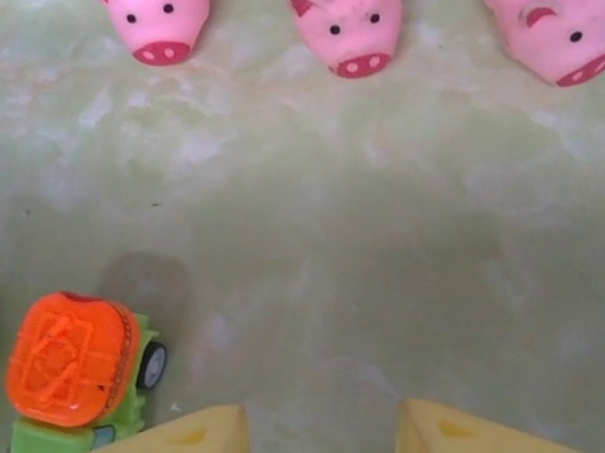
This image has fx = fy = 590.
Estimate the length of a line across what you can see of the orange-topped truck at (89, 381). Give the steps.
Real size ≈ 3.8 cm
Opposite edges: (6, 381), (158, 381)
Size in the image = 158 - 6 = 152 px
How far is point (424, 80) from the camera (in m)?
0.175
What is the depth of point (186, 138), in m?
0.182
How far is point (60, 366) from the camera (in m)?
0.131
